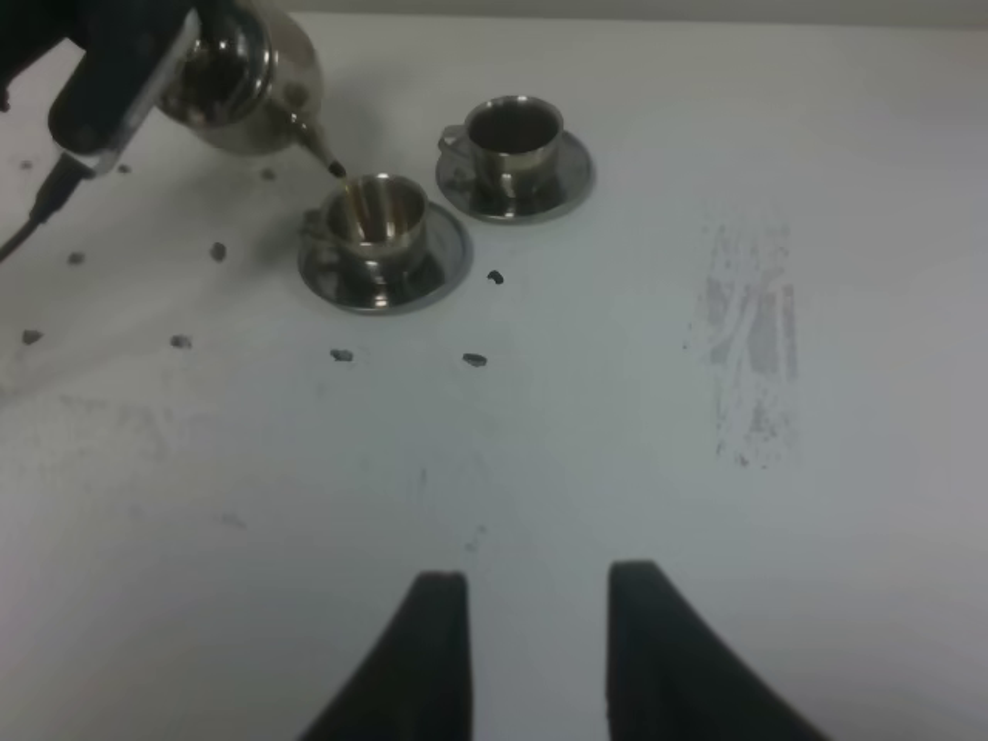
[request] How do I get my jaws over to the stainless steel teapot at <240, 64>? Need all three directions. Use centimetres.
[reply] 10.4 centimetres left, 3.8 centimetres up and 33.6 centimetres forward.
